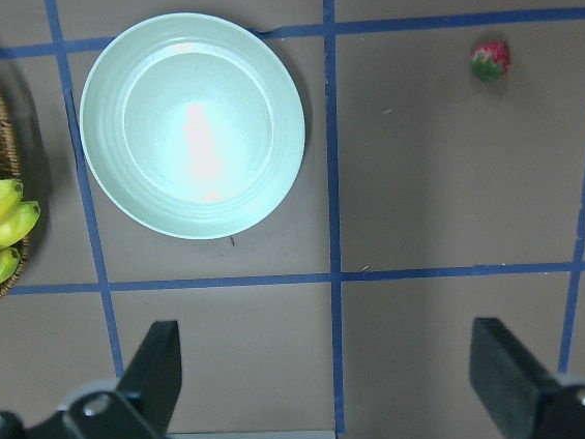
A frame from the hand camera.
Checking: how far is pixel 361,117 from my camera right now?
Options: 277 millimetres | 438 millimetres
438 millimetres
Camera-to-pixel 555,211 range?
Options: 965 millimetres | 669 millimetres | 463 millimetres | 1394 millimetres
463 millimetres
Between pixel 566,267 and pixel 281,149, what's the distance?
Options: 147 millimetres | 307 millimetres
307 millimetres
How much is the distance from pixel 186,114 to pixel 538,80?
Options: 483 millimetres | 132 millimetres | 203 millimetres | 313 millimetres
313 millimetres
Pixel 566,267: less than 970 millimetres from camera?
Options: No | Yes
Yes
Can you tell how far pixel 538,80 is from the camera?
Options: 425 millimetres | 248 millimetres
425 millimetres
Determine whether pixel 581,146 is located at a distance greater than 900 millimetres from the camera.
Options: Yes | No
No
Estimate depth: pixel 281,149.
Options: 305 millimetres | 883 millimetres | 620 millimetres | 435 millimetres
435 millimetres
